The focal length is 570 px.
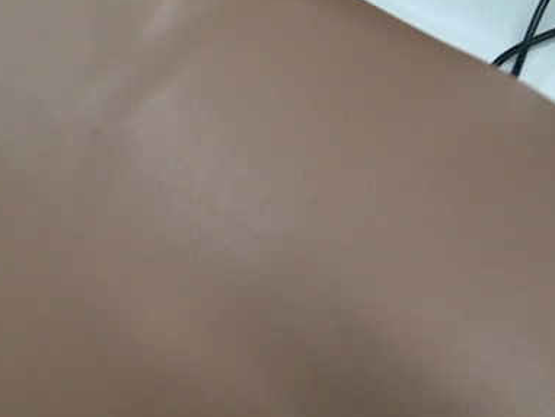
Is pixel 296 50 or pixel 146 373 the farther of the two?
pixel 296 50

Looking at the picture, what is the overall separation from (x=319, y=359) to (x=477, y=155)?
0.611ft

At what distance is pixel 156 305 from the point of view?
459 millimetres

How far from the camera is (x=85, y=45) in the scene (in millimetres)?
608

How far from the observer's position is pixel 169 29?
1.875 ft

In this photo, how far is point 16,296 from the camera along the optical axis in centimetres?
51.5

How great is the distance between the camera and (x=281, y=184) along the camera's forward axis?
460mm

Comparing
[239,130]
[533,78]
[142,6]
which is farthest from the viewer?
[142,6]

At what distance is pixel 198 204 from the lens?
0.482 metres

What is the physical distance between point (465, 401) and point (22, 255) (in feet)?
1.349

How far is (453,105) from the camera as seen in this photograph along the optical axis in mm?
432

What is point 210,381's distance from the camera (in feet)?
1.370

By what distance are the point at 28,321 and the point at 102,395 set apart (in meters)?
0.110

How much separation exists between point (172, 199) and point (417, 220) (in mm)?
211

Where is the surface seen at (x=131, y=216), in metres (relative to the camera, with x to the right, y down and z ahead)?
(-0.129, 0.008, 0.503)

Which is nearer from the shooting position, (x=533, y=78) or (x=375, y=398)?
(x=375, y=398)

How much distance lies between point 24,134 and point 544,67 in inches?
19.34

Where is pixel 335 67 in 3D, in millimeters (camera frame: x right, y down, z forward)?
(49, -118, 484)

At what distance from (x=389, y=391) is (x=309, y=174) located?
179 millimetres

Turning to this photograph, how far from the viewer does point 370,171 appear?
1.432 feet

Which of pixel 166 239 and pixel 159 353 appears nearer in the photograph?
pixel 159 353

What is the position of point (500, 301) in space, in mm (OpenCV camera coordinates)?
(148, 61, 367)

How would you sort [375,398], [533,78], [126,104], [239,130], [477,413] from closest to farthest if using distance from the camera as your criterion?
[477,413] → [375,398] → [533,78] → [239,130] → [126,104]
